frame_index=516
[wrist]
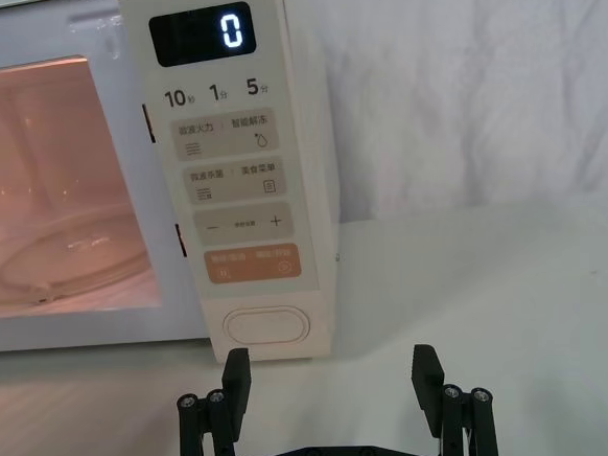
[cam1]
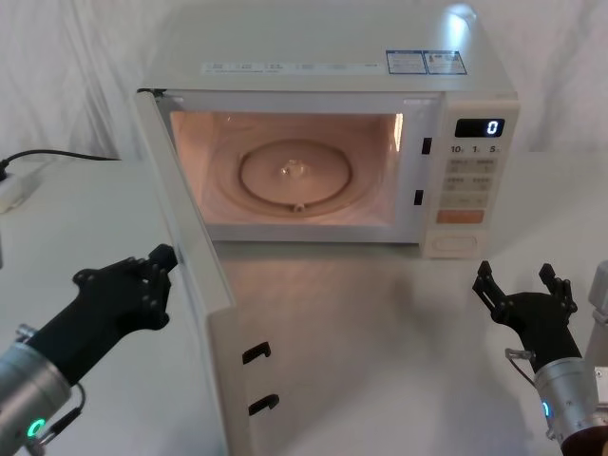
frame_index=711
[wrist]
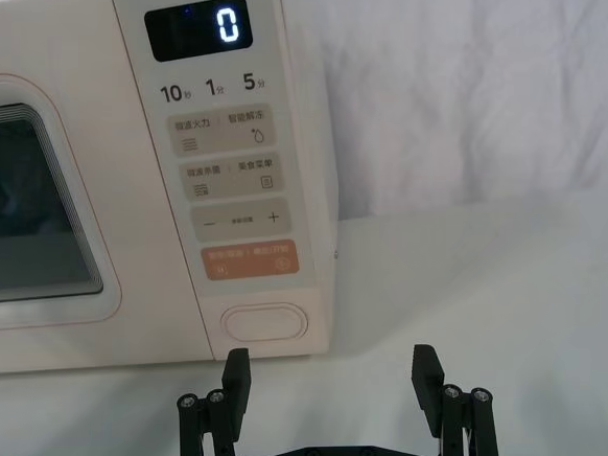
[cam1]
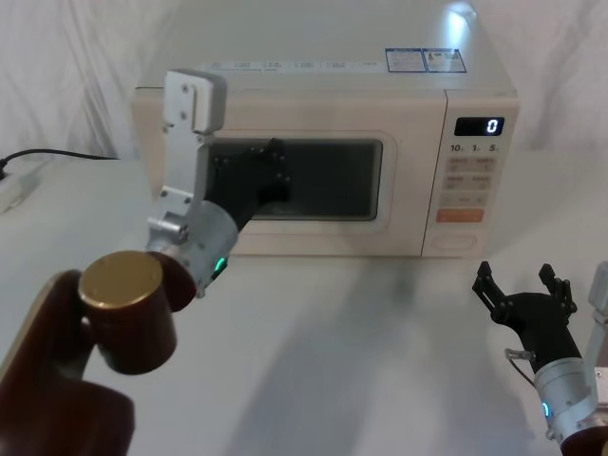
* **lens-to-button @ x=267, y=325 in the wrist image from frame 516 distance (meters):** 0.27
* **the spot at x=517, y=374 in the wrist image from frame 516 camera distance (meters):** 0.26
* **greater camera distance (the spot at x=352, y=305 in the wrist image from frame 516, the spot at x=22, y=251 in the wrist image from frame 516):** spot at x=22, y=251 in the wrist image from frame 516
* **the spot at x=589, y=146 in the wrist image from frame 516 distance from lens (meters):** 0.55
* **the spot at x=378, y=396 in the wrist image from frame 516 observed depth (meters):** 0.26
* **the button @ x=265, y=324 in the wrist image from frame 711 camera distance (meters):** 0.27
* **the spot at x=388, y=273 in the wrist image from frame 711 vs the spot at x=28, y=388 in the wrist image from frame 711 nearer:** spot at x=28, y=388 in the wrist image from frame 711
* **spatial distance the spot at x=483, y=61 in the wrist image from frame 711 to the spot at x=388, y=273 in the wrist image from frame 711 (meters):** 0.33
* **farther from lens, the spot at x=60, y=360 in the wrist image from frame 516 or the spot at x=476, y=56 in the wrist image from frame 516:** spot at x=476, y=56 in the wrist image from frame 516
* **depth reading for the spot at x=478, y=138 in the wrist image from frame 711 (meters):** 0.56
